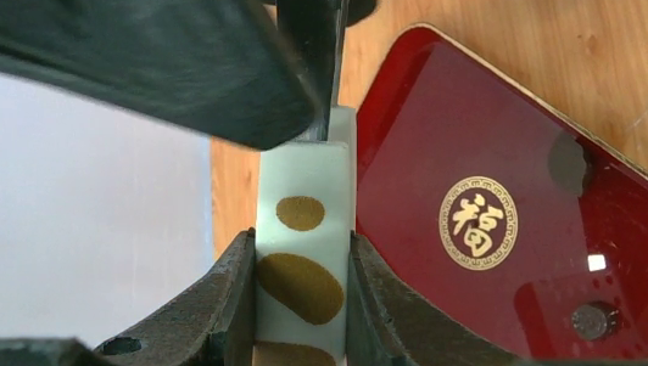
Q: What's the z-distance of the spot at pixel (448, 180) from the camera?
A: approx. 33.5 cm
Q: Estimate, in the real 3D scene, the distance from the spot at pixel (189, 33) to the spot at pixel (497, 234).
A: approx. 26.6 cm
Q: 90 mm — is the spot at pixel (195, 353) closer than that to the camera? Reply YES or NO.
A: YES
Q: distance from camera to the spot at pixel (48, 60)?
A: approx. 7.7 cm
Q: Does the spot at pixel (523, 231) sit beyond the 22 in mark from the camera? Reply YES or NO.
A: NO
